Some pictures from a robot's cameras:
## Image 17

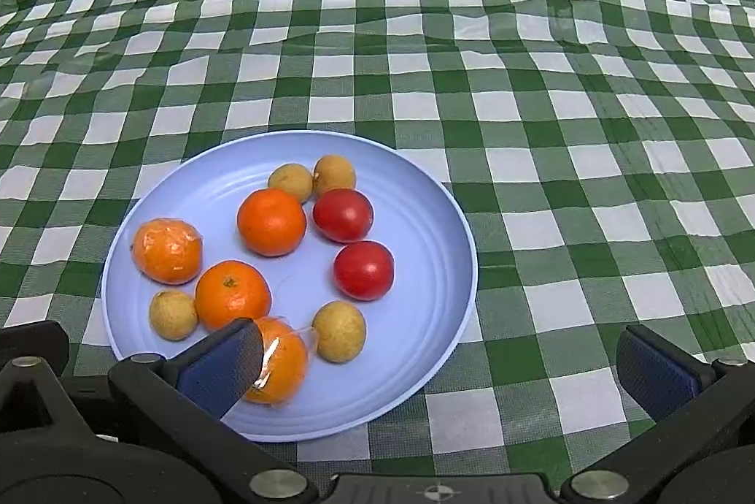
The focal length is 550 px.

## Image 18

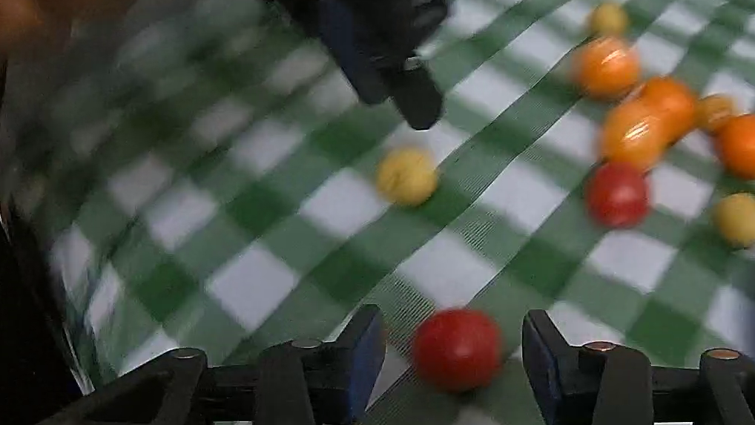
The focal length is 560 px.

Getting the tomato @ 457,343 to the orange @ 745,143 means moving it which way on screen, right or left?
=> Right
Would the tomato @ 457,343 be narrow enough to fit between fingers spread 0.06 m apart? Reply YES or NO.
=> YES
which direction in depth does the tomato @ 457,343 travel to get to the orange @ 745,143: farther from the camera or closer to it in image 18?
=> Farther
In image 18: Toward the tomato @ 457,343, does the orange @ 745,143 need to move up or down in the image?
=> Down
